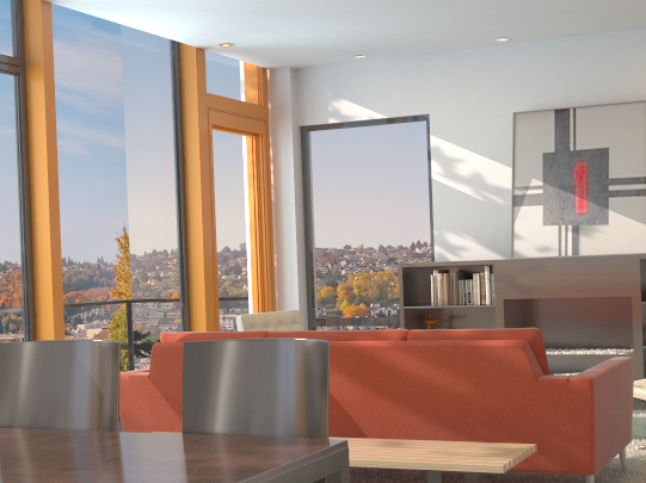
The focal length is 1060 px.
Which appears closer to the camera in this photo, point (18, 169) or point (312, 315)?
point (18, 169)

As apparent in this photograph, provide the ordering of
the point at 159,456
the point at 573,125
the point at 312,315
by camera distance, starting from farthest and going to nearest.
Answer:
the point at 312,315, the point at 573,125, the point at 159,456

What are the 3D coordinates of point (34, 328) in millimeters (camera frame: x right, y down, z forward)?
(-2075, 631, 7798)

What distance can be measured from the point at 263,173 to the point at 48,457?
7.89m

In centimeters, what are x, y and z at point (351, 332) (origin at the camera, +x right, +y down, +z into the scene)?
(14, 44, 516)

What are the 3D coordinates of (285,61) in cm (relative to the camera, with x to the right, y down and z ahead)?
(-35, -173, 1029)

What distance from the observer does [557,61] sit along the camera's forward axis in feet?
31.2

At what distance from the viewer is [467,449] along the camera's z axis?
452cm

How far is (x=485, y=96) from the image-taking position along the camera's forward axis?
981cm

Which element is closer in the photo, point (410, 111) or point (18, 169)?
point (18, 169)

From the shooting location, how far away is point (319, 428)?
9.60 feet

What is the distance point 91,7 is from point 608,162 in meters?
4.43

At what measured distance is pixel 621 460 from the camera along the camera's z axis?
5385 millimetres

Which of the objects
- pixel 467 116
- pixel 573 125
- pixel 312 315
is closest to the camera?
pixel 573 125

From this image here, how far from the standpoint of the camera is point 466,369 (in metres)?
4.81

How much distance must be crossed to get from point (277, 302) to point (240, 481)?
8.41m

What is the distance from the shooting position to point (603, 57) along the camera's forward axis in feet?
30.6

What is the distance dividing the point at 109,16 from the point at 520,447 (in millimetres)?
5268

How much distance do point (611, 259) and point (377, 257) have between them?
8.42 feet

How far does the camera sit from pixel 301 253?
10645 millimetres

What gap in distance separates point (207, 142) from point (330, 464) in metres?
7.18

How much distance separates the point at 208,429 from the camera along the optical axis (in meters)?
3.10
